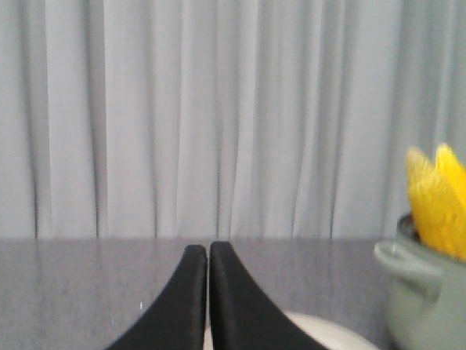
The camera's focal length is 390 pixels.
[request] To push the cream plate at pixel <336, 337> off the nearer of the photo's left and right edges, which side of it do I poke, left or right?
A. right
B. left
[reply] B
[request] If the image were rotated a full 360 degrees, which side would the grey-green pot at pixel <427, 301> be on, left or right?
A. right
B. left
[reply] A
